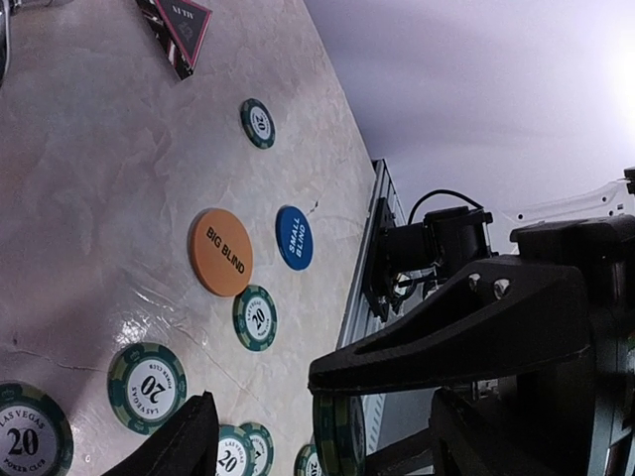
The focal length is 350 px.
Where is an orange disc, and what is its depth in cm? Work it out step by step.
Pixel: (221, 253)
Opposite edges: (221, 209), (221, 296)
Span in pixels = 296 - 209 = 87 px
Real span ≈ 4.8 cm
Distance = focal length * real span / span in pixels = 350 * 4.8 / 87 = 19.3 cm
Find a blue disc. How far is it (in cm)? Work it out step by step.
Pixel: (294, 237)
Opposite edges: (289, 206), (299, 270)
Span in pixels = sqrt((299 - 289)^2 + (270 - 206)^2) = 65 px
Real span ≈ 4.8 cm
Distance = focal length * real span / span in pixels = 350 * 4.8 / 65 = 25.8 cm
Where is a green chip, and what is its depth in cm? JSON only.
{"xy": [146, 376], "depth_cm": 12.5}
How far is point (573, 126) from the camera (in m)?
0.49
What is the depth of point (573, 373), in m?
0.08
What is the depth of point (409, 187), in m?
0.65
